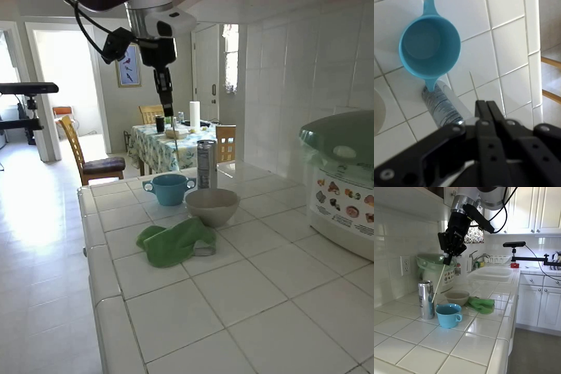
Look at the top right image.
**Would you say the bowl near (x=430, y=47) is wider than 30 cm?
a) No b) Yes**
a

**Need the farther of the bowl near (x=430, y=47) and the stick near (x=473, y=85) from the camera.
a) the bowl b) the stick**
b

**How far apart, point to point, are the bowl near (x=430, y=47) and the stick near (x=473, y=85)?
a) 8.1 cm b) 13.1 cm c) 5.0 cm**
b

